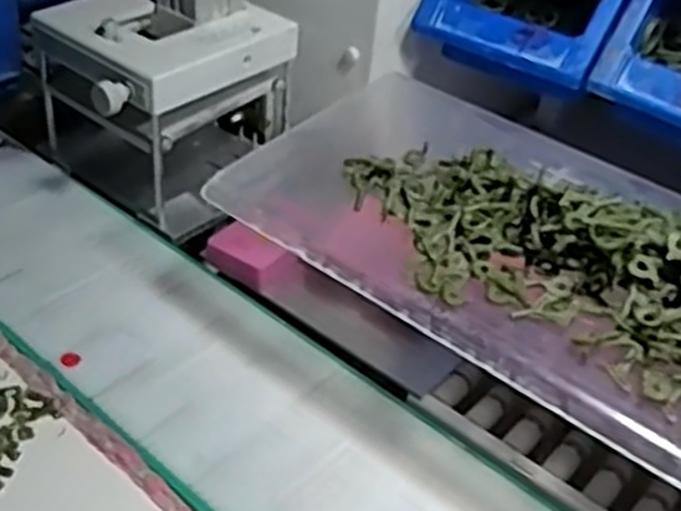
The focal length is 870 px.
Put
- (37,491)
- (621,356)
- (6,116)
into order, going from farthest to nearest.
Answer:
(6,116) > (37,491) > (621,356)

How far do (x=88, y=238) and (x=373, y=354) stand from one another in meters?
0.198

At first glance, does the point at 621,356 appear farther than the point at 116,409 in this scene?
No

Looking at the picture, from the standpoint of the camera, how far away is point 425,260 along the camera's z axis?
1.354 ft

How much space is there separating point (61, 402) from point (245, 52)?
247 millimetres

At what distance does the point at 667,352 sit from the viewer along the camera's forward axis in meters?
0.364

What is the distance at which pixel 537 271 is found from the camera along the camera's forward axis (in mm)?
410

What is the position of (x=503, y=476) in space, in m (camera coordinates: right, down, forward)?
(0.081, 0.109, 0.440)

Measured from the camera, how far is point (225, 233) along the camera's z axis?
0.552m

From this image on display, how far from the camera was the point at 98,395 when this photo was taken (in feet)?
1.499

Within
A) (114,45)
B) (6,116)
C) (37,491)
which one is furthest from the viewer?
(6,116)

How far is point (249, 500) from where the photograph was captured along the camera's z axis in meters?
0.413

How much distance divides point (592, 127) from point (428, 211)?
1.127ft

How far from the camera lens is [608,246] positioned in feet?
1.265

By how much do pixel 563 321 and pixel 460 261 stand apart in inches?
2.15

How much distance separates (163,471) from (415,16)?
1.056 feet

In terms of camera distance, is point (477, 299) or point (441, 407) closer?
point (477, 299)

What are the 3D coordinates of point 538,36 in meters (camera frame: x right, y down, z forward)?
(0.117, -0.130, 0.519)

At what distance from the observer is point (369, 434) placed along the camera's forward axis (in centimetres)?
44.8

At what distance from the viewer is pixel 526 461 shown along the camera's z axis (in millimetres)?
456

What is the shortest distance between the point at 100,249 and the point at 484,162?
0.817 ft

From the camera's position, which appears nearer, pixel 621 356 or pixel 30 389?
pixel 621 356

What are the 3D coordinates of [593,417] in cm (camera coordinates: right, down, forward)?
(10.2, 6.5, 35.9)
